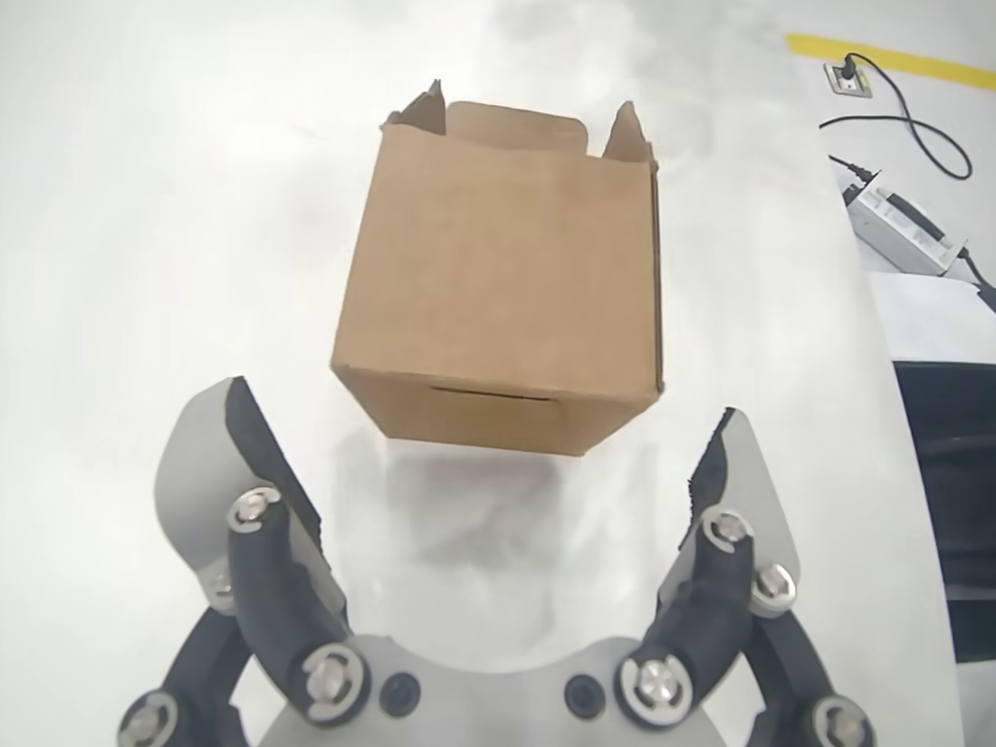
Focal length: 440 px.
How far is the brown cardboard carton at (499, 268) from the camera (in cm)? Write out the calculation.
True size ≈ 8.0 cm
Opposite edges: (355, 253), (658, 285)
Size in the image = √((658 - 355)² + (285 - 253)²) = 305 px
Distance from the camera = focal length × true size / size in the image = 440 × 8.0 / 305 = 11.5 cm
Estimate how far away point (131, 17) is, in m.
0.26
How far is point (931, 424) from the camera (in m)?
0.51
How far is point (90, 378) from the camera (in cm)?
17.6
